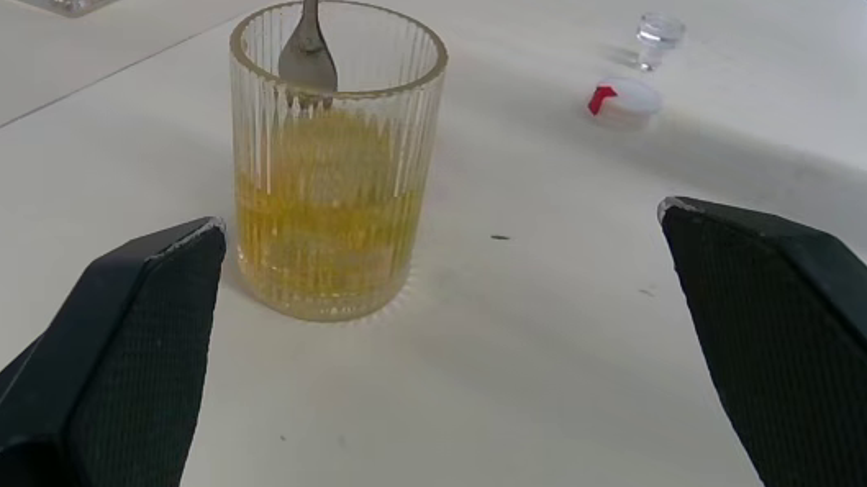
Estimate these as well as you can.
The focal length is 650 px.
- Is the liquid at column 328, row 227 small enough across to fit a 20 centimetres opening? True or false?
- True
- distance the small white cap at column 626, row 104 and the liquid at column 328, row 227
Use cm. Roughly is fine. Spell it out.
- Twenty-three centimetres
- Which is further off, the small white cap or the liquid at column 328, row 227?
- The small white cap
